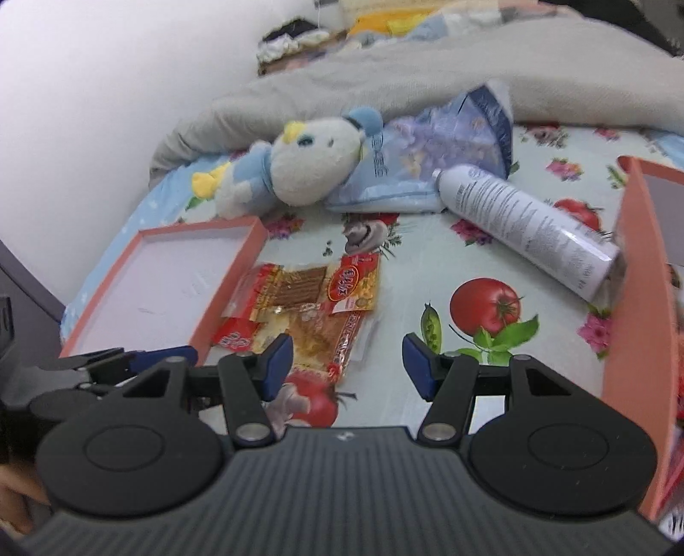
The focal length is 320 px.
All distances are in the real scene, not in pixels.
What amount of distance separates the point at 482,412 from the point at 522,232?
0.164m

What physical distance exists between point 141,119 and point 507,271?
1.369 m

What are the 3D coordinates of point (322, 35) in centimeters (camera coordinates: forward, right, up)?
(149.8, -14.4, 133.1)

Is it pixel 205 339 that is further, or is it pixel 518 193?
pixel 205 339

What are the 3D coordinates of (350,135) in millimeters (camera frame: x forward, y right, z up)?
(374, 4, 161)

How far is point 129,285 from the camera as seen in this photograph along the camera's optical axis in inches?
17.94

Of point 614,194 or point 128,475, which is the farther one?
point 614,194

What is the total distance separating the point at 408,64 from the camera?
0.566 m

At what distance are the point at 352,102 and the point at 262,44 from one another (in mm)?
1499

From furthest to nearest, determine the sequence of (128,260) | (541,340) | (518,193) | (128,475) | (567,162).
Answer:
(128,260) → (567,162) → (518,193) → (541,340) → (128,475)

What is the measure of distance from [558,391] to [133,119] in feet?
4.676

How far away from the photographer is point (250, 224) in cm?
42.1

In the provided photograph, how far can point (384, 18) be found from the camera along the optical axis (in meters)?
1.275

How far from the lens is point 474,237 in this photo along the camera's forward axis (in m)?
0.330

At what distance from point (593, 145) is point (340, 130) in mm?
401

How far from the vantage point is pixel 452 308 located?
0.928ft

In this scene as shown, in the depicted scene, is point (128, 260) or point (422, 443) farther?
point (128, 260)

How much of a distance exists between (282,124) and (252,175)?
247 mm

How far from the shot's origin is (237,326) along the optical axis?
32.4cm

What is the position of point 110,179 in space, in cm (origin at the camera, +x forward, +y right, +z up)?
(92.9, -90.3, 32.1)

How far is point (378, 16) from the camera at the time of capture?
4.336 feet

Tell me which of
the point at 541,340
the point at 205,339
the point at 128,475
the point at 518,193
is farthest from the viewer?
the point at 205,339

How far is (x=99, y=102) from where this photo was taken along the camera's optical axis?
803 mm
